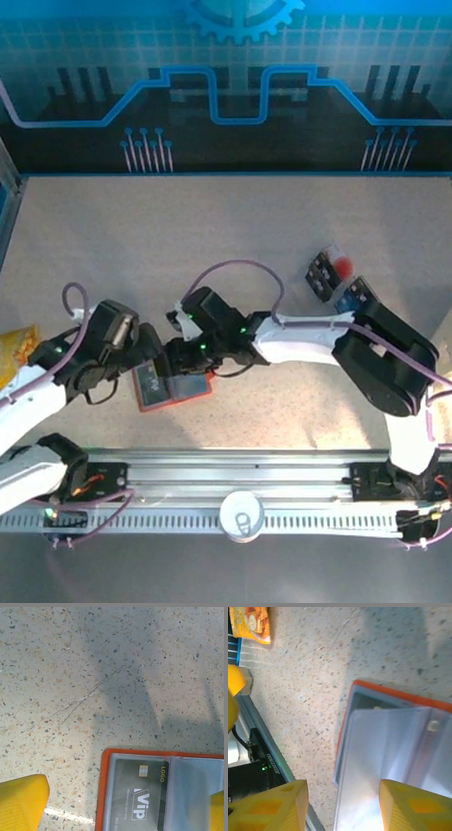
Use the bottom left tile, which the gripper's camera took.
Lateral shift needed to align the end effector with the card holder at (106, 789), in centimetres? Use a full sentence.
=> Relative to the jaws, the side-to-side position of the card holder at (106, 789) is 3.0 cm to the left.
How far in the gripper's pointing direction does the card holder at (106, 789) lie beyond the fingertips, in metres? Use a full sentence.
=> Depth-wise, along the approach, the card holder at (106, 789) lies in front of the fingers by 0.059 m.
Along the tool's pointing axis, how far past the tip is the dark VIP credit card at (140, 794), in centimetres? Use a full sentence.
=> Ignoring sideways offset, the dark VIP credit card at (140, 794) is ahead of the fingertips along the gripper's pointing direction by 6.2 cm.
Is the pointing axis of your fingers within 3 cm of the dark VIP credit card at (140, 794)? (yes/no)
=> No
